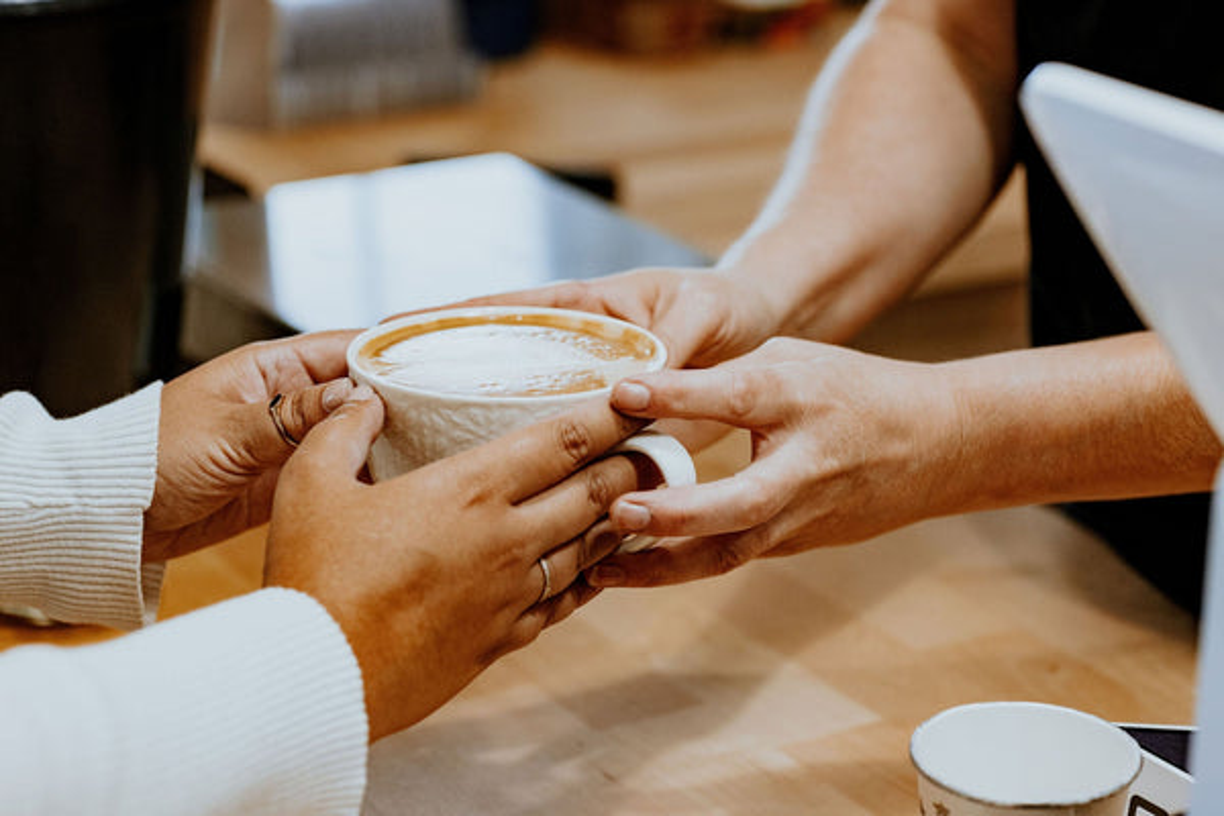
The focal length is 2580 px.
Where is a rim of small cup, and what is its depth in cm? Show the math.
Location: (492, 311)
Edge pixels: (345, 355), (664, 347)
Span in the image = √((664 - 345)² + (355 - 347)²) = 319 px
Real span ≈ 10.6 cm
Distance = focal length × real span / span in the image = 2580 × 10.6 / 319 = 85.7 cm
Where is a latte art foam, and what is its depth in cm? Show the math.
Location: (508, 360)
Edge pixels: (370, 360), (649, 360)
Span in the image = 649 - 370 = 279 px
Real span ≈ 9.3 cm
Distance = focal length × real span / span in the image = 2580 × 9.3 / 279 = 86.0 cm
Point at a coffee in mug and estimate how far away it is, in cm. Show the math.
Location: (500, 380)
Edge pixels: (349, 372), (659, 368)
Span in the image = √((659 - 349)² + (372 - 368)²) = 310 px
Real span ≈ 10.2 cm
Distance = focal length × real span / span in the image = 2580 × 10.2 / 310 = 84.9 cm
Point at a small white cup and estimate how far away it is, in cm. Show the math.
Location: (496, 417)
Edge pixels: (349, 372), (688, 453)
Span in the image = √((688 - 349)² + (453 - 372)²) = 349 px
Real span ≈ 11.0 cm
Distance = focal length × real span / span in the image = 2580 × 11.0 / 349 = 81.3 cm
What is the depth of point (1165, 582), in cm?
101.7
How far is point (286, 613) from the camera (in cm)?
77.2
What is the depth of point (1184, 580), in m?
1.005
